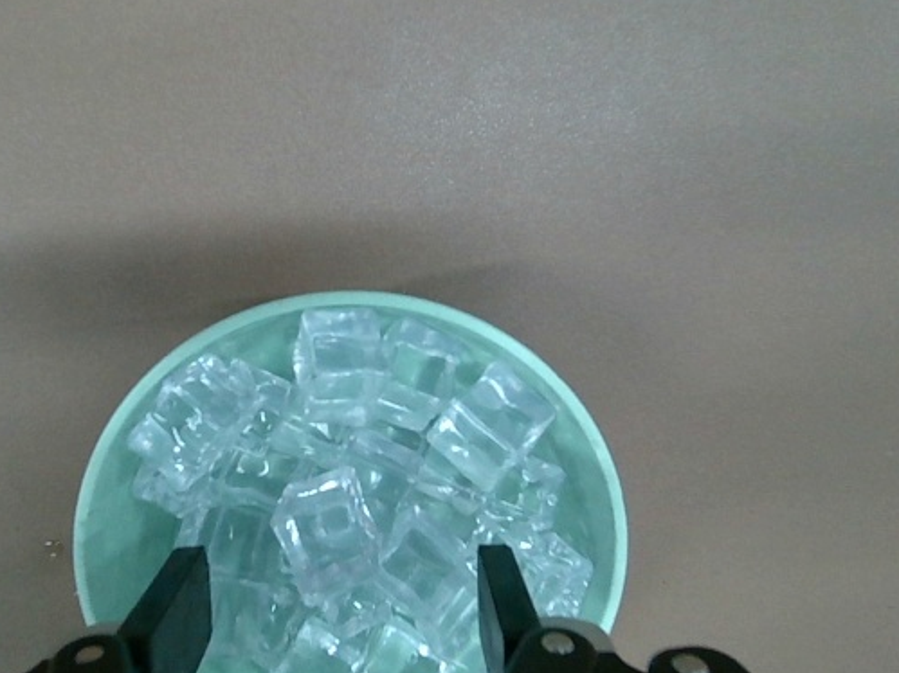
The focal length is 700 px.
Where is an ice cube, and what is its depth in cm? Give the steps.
Position in the image: (321, 522)
Edge pixels: (306, 481), (349, 588)
Span in pixels = sqrt((349 - 306)^2 + (588 - 481)^2) = 115 px
Real span ≈ 3.2 cm
Depth = focal length * real span / span in pixels = 700 * 3.2 / 115 = 19.5 cm
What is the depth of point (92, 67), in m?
0.196
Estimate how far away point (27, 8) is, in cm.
19.3
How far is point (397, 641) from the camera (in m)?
0.190
